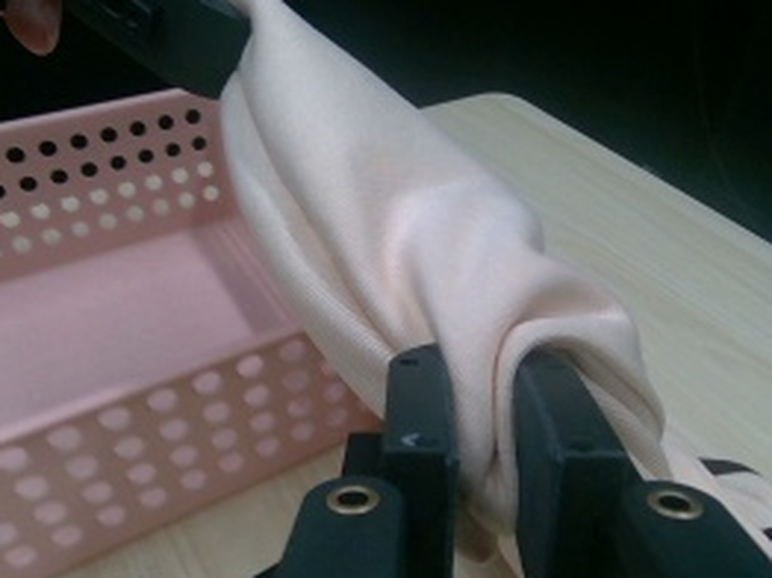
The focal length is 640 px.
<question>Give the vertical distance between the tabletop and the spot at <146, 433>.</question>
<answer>58 mm</answer>
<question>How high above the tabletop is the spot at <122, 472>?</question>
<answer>43 mm</answer>
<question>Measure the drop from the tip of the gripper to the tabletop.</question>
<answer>145 mm</answer>
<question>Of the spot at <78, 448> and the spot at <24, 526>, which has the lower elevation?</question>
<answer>The spot at <24, 526></answer>
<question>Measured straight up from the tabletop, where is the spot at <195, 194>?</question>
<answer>26 mm</answer>
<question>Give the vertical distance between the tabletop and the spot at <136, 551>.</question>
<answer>0 mm</answer>
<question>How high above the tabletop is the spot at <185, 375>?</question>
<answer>78 mm</answer>
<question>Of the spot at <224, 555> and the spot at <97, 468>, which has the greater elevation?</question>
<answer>The spot at <97, 468></answer>
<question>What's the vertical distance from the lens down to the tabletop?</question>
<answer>227 mm</answer>
